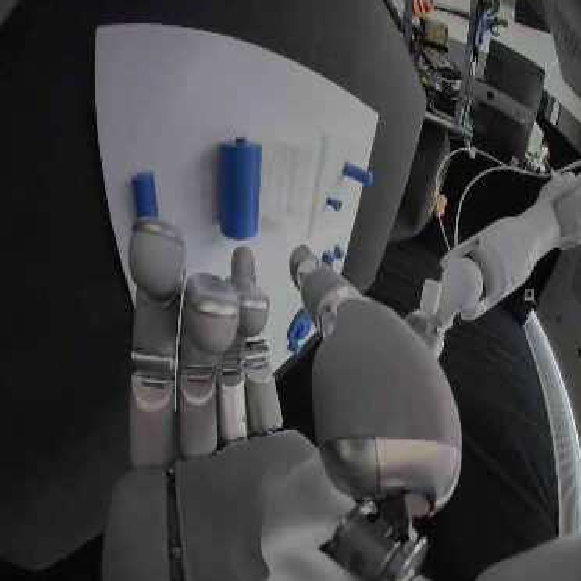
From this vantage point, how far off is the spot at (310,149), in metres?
0.214 metres
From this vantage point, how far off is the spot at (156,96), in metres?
0.093 metres
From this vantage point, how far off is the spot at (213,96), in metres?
0.120 metres
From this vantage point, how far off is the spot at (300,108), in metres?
0.180 metres
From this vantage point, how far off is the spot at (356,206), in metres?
0.376 metres
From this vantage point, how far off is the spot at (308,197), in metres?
0.250 metres
